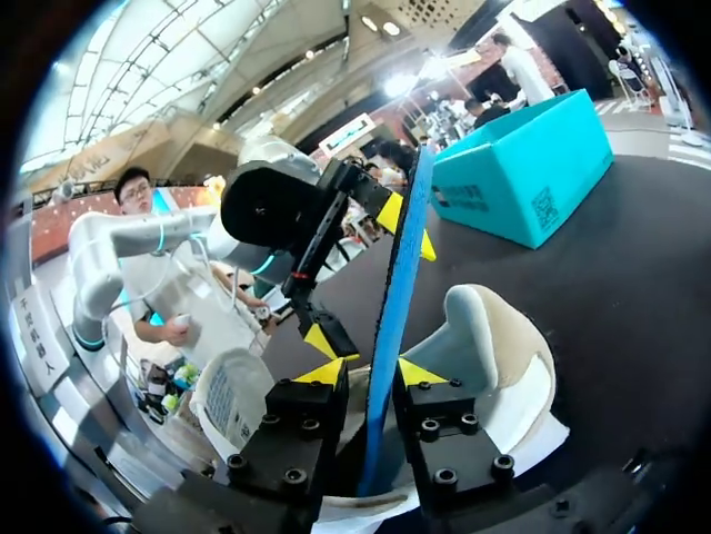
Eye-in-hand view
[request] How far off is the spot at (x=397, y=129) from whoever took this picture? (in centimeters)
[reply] 543.9
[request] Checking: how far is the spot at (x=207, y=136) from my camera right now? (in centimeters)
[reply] 405.0
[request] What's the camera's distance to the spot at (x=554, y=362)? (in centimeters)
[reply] 13.2
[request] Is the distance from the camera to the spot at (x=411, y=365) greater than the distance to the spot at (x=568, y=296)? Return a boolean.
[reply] false
